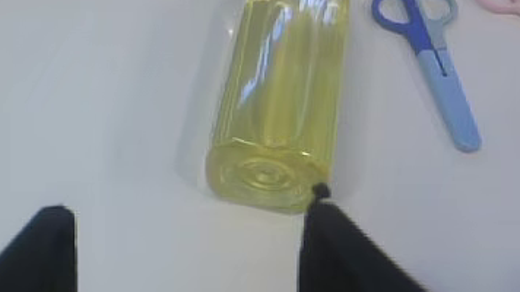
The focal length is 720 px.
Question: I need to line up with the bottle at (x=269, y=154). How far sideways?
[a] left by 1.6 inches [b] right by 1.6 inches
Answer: [b]

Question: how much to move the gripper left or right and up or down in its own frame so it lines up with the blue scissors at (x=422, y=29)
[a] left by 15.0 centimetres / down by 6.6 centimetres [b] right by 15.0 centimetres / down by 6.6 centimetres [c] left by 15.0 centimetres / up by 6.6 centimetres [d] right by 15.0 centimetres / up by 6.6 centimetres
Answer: [b]

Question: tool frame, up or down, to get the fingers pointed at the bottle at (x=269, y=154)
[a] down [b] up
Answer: [a]

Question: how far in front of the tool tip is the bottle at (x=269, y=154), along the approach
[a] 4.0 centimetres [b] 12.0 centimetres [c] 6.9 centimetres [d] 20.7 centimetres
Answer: [d]

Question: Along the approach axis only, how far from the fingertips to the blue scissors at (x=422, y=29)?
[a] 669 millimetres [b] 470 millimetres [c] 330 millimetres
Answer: [c]

